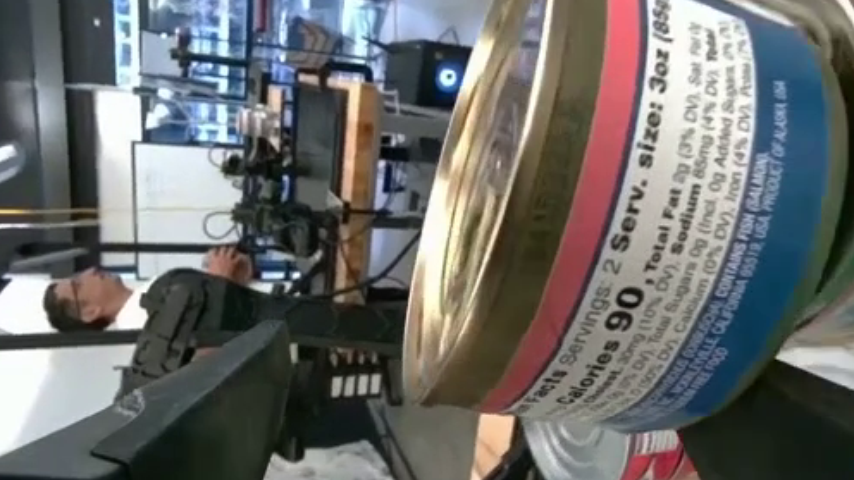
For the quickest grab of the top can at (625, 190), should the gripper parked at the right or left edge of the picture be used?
right

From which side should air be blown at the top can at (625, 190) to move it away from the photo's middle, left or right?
left

